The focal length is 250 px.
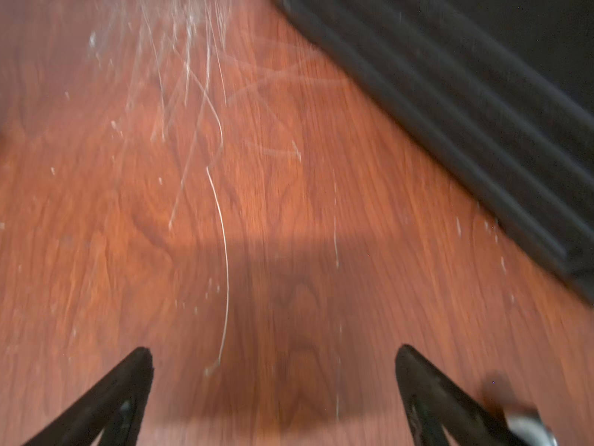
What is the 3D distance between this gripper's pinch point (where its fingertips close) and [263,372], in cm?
4.6

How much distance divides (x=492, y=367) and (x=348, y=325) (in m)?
0.084

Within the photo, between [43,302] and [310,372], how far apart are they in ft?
0.491

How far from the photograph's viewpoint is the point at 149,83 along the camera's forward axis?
17.9 cm

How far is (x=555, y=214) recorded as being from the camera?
0.141 metres

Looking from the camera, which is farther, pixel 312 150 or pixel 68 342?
pixel 312 150

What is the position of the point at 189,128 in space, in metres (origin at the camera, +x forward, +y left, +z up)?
(0.172, 0.078, 0.063)

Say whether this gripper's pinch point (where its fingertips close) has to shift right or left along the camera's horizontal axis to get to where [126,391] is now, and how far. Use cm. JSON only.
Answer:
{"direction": "left", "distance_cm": 4.6}

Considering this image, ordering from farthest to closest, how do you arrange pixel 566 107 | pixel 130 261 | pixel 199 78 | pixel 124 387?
pixel 199 78 > pixel 130 261 > pixel 566 107 > pixel 124 387

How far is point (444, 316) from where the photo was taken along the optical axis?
159 millimetres

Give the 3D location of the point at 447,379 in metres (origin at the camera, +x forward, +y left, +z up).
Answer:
(0.077, -0.043, -0.042)

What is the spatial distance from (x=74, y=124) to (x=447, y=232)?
264 mm

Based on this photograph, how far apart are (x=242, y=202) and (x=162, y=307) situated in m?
0.074

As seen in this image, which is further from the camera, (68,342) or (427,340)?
(427,340)

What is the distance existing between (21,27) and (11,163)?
0.399 ft

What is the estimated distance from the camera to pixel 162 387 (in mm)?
123

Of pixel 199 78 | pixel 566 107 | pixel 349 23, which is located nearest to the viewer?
pixel 566 107

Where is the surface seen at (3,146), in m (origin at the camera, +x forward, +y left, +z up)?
(0.146, 0.194, 0.047)

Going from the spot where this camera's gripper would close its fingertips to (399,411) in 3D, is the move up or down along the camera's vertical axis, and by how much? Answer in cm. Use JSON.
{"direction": "down", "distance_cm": 4.3}

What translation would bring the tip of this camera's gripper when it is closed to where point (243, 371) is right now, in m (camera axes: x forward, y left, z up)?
(0.036, 0.021, -0.024)

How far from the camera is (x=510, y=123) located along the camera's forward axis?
0.133m

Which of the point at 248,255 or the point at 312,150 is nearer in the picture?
the point at 248,255

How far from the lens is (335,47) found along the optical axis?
0.182m

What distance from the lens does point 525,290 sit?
172 millimetres

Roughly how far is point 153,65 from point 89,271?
0.150 metres

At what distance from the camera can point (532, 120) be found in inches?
4.95

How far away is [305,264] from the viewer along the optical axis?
155 millimetres
